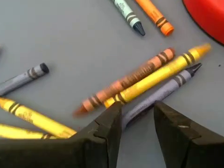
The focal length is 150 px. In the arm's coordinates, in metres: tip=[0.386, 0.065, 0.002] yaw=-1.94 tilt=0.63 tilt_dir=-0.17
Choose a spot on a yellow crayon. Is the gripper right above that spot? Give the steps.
Yellow crayon: at (157, 77)
Spot straight below the gripper: (139, 109)
Offset right in the picture ≈ 0.014 m
Offset up in the picture ≈ 0.023 m
Picture right, in the arm's axes = (cos(yaw), sin(yaw)) = (cos(-1.94), sin(-1.94)) = (-0.361, -0.933)
Picture up, in the arm's axes = (-sin(yaw), cos(yaw)) = (0.933, -0.361)
Move = offset right × picture right + offset up × picture up = 0.014 × (-0.361, -0.933) + 0.023 × (0.933, -0.361) = (0.016, -0.021) m
Goal = tip + move = (0.386, 0.065) + (0.016, -0.021) = (0.402, 0.044) m
Length of the move = √(0.016² + (-0.021)²) = 0.026 m
Lined up (within 0.02 m)? 0.026 ≥ 0.02, so no
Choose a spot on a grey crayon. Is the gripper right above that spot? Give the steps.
Grey crayon: at (166, 89)
Spot straight below the gripper: (139, 109)
Offset right in the picture ≈ 0.021 m
Offset up in the picture ≈ 0.015 m
Picture right, in the arm's axes = (cos(yaw), sin(yaw)) = (cos(-1.94), sin(-1.94)) = (-0.361, -0.933)
Picture up, in the arm's axes = (-sin(yaw), cos(yaw)) = (0.933, -0.361)
Move = offset right × picture right + offset up × picture up = 0.021 × (-0.361, -0.933) + 0.015 × (0.933, -0.361) = (0.006, -0.025) m
Goal = tip + move = (0.386, 0.065) + (0.006, -0.025) = (0.392, 0.040) m
Length of the move = √(0.006² + (-0.025)²) = 0.026 m
Lined up (within 0.02 m)? 0.026 ≥ 0.02, so no
